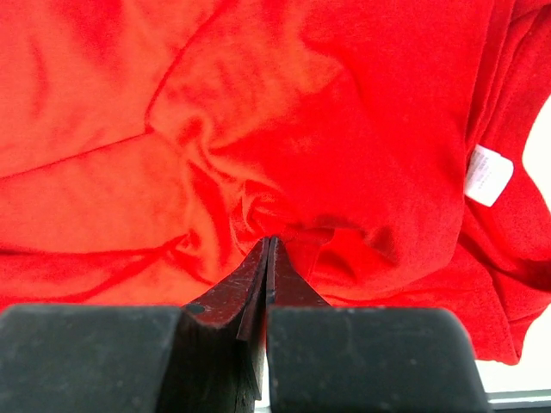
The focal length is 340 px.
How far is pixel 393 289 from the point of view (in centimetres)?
20.9

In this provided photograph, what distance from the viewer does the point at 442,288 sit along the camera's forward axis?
209 millimetres

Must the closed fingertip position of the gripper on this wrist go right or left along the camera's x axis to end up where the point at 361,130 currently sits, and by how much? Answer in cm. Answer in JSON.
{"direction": "right", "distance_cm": 4.5}

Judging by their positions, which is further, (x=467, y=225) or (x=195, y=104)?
(x=467, y=225)

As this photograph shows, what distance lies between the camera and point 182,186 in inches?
8.12

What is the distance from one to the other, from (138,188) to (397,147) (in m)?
0.154

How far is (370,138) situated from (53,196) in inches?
7.86

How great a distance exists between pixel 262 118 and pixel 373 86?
0.188 ft

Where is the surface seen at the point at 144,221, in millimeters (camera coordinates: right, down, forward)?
(-90, 11, 220)

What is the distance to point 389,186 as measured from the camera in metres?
0.176

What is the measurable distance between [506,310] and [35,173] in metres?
0.308

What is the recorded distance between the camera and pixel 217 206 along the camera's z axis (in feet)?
0.668

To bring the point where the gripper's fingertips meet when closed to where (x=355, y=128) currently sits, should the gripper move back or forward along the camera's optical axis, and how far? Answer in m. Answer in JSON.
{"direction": "forward", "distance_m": 0.021}

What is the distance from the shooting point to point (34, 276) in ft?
0.764

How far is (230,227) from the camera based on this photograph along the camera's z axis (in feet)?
0.673

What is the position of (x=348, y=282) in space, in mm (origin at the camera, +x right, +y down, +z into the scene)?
(39, 47, 203)

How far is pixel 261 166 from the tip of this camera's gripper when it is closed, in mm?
46

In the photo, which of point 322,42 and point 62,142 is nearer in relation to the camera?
point 322,42

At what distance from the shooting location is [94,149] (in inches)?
7.78

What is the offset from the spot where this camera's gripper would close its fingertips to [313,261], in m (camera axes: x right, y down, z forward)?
(0.023, 0.014, 0.046)

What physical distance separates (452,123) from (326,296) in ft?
0.407

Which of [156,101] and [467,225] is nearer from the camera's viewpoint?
[156,101]

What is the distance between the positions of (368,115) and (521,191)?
0.313 ft

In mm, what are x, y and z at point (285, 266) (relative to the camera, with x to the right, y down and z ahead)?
(1, 20, 108)

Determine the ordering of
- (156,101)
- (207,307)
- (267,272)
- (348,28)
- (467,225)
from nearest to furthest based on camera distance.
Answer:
(207,307), (267,272), (348,28), (156,101), (467,225)

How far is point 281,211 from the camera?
17.9 cm

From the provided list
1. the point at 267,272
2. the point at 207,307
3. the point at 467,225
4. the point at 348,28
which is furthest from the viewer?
the point at 467,225
